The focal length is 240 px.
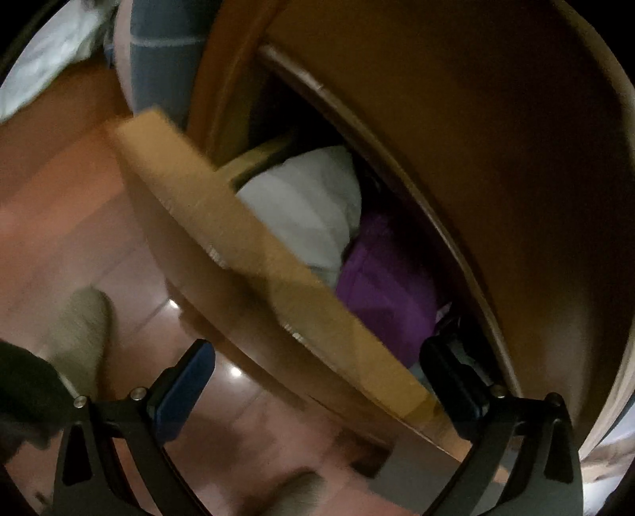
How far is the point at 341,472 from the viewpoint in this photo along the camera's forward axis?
166 mm

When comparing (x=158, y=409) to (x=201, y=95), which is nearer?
(x=158, y=409)

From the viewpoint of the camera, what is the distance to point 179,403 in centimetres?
6.7

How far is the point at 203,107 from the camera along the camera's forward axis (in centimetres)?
12.8

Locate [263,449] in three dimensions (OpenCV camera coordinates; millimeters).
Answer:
(-39, 134, 144)

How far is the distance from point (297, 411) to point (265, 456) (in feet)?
0.152

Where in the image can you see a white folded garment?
(306, 206)

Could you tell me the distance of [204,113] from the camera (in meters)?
0.132

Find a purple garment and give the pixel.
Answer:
[389, 294]

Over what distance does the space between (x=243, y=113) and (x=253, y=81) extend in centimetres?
2.5

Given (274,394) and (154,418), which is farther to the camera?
(274,394)

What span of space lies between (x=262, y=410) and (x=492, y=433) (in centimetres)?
15.1

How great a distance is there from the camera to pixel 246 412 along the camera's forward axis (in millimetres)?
147

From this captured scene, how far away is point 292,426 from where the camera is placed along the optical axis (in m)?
0.159

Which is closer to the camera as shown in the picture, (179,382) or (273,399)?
(179,382)

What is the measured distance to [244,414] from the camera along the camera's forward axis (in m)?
0.146

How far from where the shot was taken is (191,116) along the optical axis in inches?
5.38

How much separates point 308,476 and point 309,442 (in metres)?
0.035

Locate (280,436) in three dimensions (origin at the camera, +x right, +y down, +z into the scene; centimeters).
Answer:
(-2.7, 12.6, 15.3)
